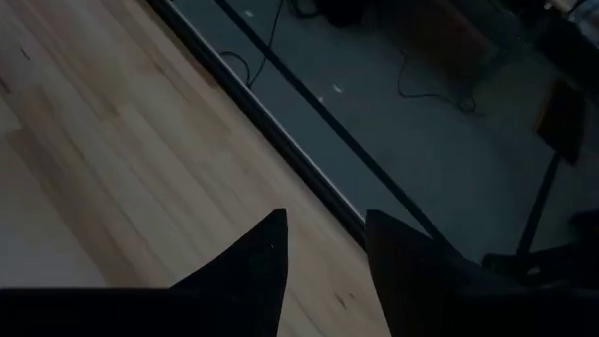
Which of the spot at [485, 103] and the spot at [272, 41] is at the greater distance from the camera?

the spot at [485, 103]

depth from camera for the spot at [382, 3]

2.67 m

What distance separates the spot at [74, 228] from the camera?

0.34 m

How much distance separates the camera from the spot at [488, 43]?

2.40 m

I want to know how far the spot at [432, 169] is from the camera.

2.01 m

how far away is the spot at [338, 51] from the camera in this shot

2.21 m

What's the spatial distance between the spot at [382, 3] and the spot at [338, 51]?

0.84 m

